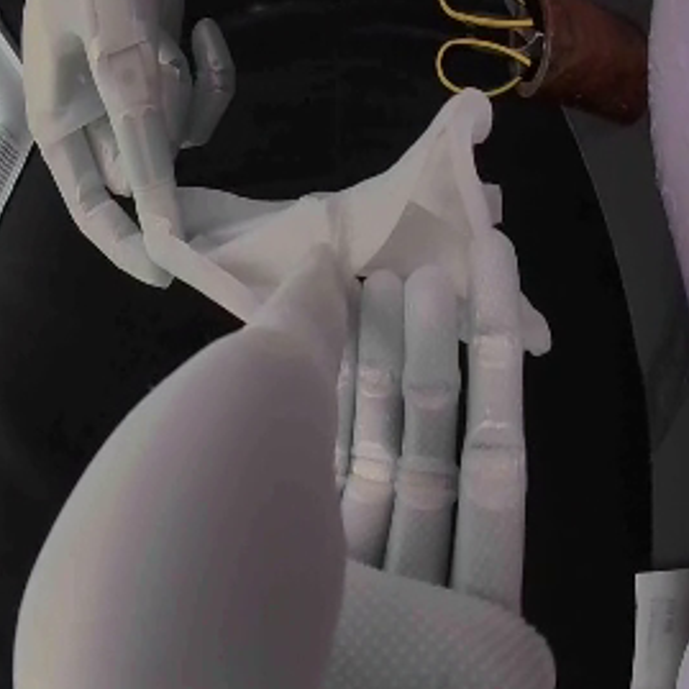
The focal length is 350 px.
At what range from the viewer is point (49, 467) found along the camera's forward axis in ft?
1.79

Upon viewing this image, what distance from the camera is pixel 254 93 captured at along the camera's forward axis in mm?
814

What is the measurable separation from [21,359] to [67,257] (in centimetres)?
26.4

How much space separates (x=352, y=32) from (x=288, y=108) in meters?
0.28

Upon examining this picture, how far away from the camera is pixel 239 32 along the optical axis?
2.997 ft

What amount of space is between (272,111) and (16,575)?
3.593 ft

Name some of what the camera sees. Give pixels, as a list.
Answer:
- brown holder [598, 44]
- mask [354, 234]

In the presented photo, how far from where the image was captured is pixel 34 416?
585 millimetres

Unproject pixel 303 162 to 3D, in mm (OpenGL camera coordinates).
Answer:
(-78, 320, -725)

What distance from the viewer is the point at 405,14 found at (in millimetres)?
828

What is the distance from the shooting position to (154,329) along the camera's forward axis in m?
0.64

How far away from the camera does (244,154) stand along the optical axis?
2.468 ft

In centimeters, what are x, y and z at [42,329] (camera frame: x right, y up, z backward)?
(-76.9, 5.0, -66.3)

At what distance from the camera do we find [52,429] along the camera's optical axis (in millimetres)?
575

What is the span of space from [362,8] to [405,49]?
0.732 feet
